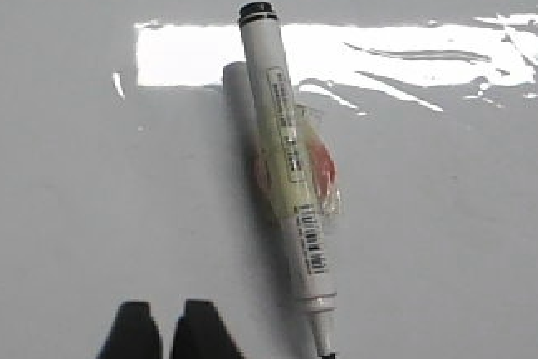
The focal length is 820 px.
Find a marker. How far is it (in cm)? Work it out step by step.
Position in the image: (294, 203)
Opposite edges: (272, 195), (312, 186)
Size in the image = √((312 − 272)² + (195 − 186)²) = 41 px
Physical size ≈ 1.5 cm
Distance = focal length × physical size ÷ size in the image = 820 × 1.5 ÷ 41 = 30.0 cm
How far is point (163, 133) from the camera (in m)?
0.32
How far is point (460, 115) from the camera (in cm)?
33.3
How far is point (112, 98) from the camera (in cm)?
32.2
